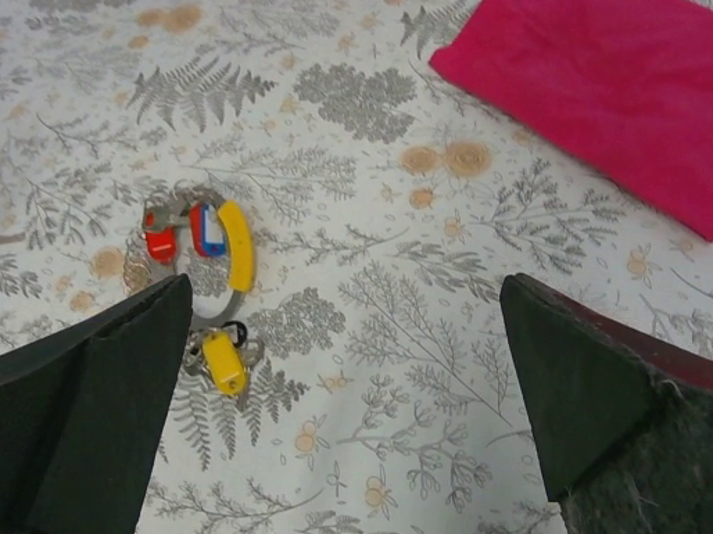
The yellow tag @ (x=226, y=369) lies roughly 11.0 inches from the fingertips.
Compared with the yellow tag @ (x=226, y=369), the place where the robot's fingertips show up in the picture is higher.
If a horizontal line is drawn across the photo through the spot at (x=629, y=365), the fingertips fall above it.
